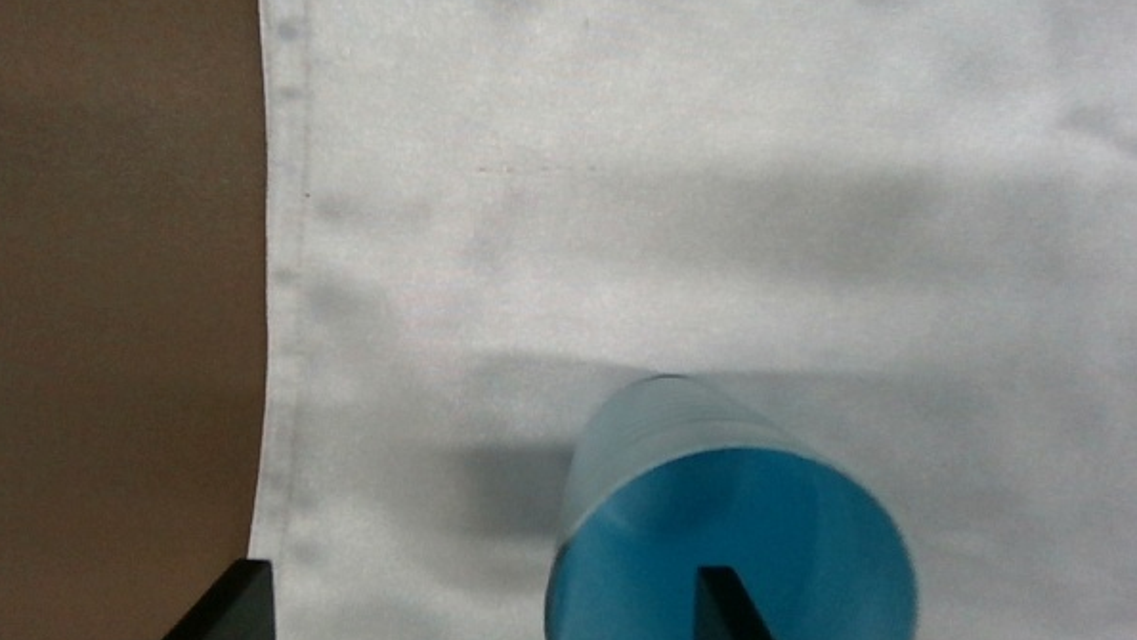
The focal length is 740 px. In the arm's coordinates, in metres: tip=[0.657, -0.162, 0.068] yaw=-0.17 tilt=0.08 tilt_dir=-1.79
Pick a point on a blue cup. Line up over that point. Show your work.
Blue cup: at (685, 484)
Spot straight below the gripper: (498, 488)
Gap right in the picture ≈ 0.057 m
Gap up in the picture ≈ 0.002 m
Picture right, in the arm's axes = (cos(yaw), sin(yaw)) = (cos(-0.17), sin(-0.17)) = (0.986, -0.169)
Picture up, in the arm's axes = (-sin(yaw), cos(yaw)) = (0.169, 0.986)
Move = gap right * picture right + gap up * picture up = 0.057 * (0.986, -0.169) + 0.002 * (0.169, 0.986) = (0.057, -0.008) m
Goal = tip + move = (0.657, -0.162) + (0.057, -0.008) = (0.714, -0.170) m
Distance to move = sqrt(0.057^2 + (-0.008)^2) = 0.058 m
Lined up before the move (within 0.02 m)? 0.058 >= 0.02, so no
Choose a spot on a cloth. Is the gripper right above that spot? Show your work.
Cloth: at (774, 127)
Spot straight below the gripper: (498, 488)
Gap right in the picture ≈ 0.081 m
Gap up in the picture ≈ 0.106 m
Picture right, in the arm's axes = (cos(yaw), sin(yaw)) = (cos(-0.17), sin(-0.17)) = (0.986, -0.169)
Picture up, in the arm's axes = (-sin(yaw), cos(yaw)) = (0.169, 0.986)
Move = gap right * picture right + gap up * picture up = 0.081 * (0.986, -0.169) + 0.106 * (0.169, 0.986) = (0.098, 0.091) m
Goal = tip + move = (0.657, -0.162) + (0.098, 0.091) = (0.755, -0.071) m
Distance to move = sqrt(0.098^2 + 0.091^2) = 0.134 m
Lined up (within 0.02 m)? 0.134 >= 0.02, so no
